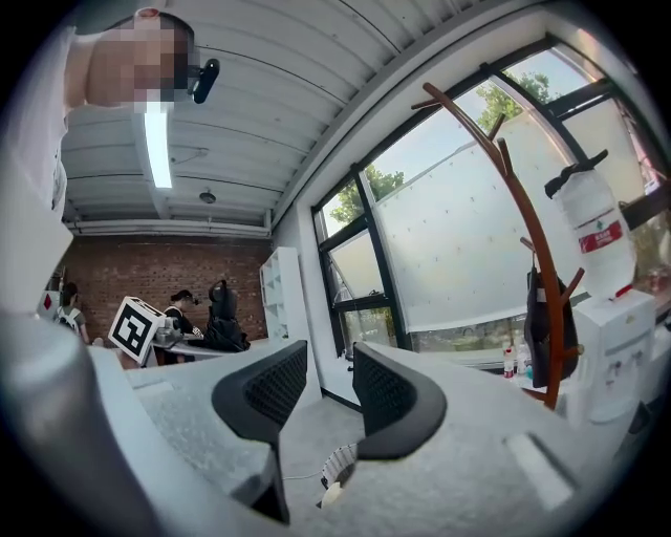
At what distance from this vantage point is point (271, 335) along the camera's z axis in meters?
2.451

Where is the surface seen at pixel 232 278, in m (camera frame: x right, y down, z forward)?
(-1.677, 0.186, 2.427)

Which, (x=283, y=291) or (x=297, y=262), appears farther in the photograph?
(x=297, y=262)

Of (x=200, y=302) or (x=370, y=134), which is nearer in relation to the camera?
(x=370, y=134)

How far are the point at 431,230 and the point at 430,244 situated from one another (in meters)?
0.119

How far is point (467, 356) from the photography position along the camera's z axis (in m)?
0.911

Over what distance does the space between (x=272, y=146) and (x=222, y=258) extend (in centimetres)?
194.4

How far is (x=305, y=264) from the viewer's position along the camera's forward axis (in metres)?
1.993

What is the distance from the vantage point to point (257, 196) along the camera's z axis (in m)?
2.287

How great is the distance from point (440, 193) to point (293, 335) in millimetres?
1926

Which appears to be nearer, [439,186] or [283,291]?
[439,186]

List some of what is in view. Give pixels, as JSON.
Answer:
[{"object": "coat rack", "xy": [535, 240]}]

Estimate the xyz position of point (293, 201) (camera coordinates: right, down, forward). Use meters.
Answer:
(-0.593, -1.019, 2.318)

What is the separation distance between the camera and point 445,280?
105.7 cm

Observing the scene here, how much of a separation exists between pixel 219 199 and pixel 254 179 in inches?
28.43

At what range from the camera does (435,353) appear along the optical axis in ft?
3.661

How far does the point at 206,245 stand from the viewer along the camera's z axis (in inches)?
89.71

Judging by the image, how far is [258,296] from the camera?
262.1 cm
